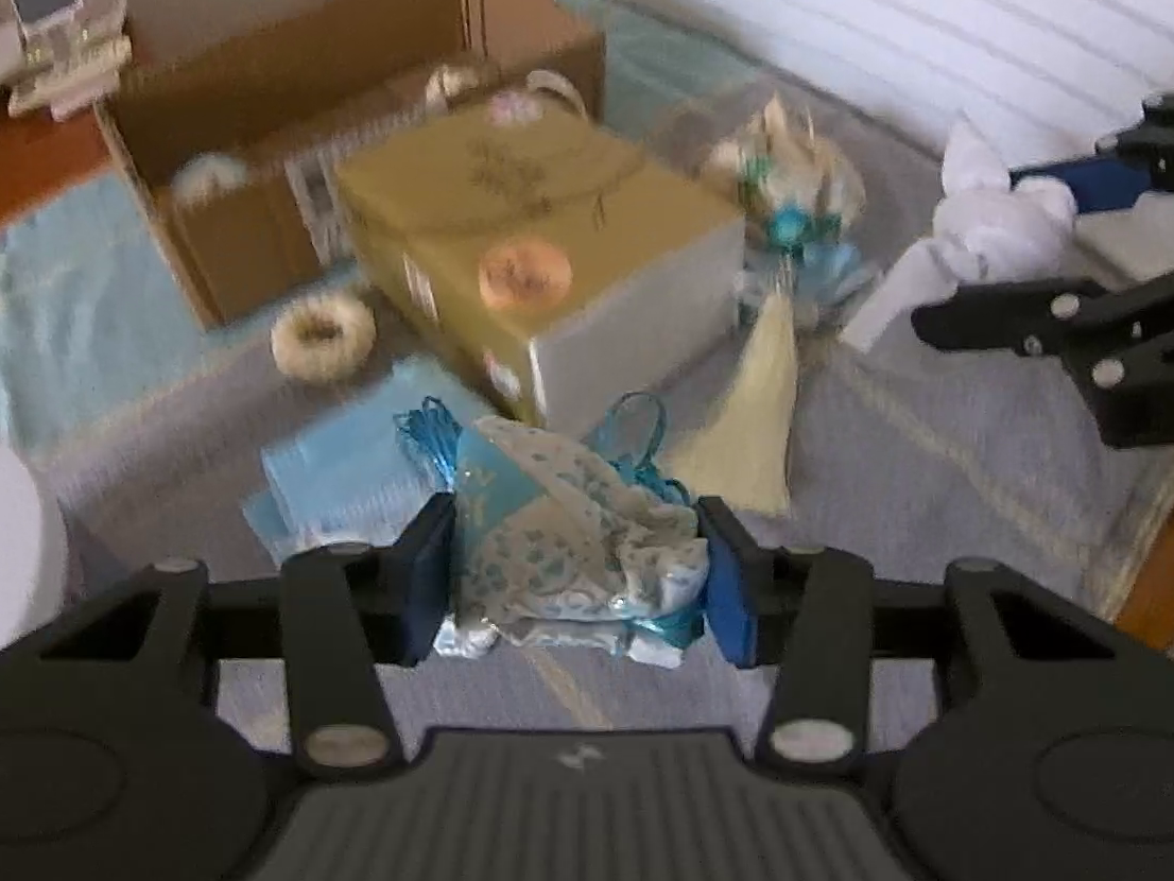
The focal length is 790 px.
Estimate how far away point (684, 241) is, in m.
0.26
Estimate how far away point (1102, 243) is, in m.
0.34
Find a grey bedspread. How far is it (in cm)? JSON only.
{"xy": [960, 448], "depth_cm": 26.3}
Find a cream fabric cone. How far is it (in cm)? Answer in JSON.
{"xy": [752, 418], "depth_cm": 26.7}
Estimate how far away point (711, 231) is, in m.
0.26
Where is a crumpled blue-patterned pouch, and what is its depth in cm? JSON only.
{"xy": [579, 543], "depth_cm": 12.7}
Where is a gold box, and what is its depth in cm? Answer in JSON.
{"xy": [545, 258], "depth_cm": 25.3}
